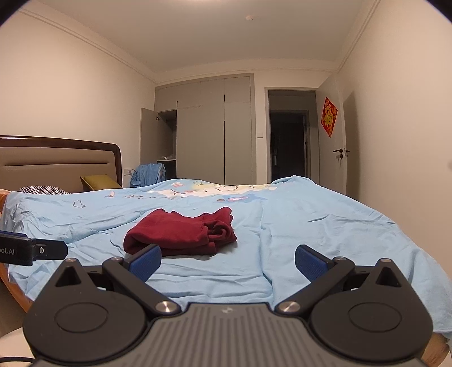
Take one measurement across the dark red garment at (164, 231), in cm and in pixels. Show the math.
Physical size ≈ 22.7 cm
Endpoints: (126, 233), (233, 230)
Apparent size = √((233 − 126)² + (233 − 230)²) = 107 px
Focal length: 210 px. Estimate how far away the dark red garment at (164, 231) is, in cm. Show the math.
Depth = focal length × physical size ÷ apparent size = 210 × 22.7 ÷ 107 = 44.6 cm
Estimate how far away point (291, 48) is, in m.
2.56
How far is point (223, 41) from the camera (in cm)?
251.4
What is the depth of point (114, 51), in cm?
221.8
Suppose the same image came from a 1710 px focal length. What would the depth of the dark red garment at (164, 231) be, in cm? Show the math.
Depth = focal length × physical size ÷ apparent size = 1710 × 22.7 ÷ 107 = 362.8 cm
